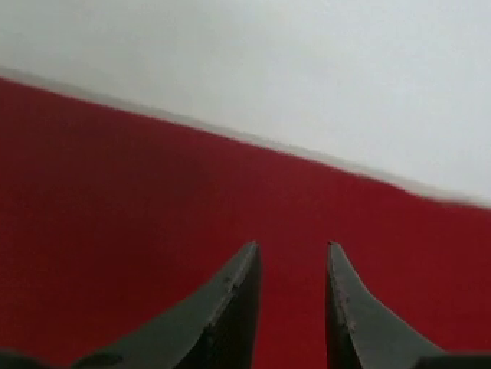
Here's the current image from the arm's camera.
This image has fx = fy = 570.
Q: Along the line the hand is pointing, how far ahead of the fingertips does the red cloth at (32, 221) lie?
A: 27 millimeters
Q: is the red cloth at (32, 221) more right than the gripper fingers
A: No
